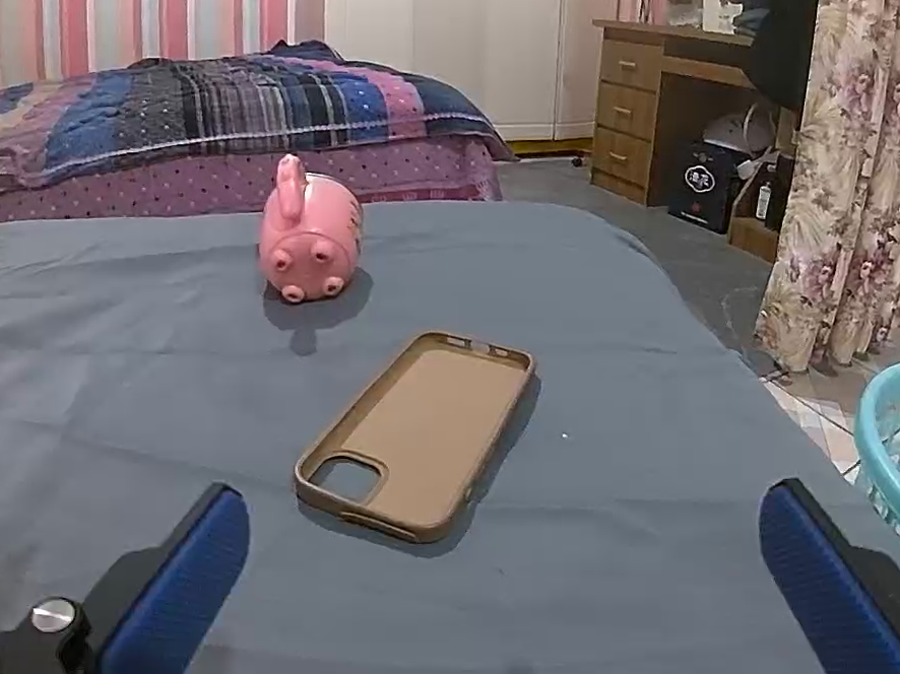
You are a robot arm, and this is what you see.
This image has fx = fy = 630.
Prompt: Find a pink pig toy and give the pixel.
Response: (307, 243)

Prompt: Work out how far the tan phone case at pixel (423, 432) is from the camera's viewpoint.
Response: 30.8 cm.

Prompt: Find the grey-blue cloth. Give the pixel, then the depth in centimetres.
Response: (602, 602), 22.3 cm

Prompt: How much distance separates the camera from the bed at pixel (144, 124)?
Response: 113.4 cm.

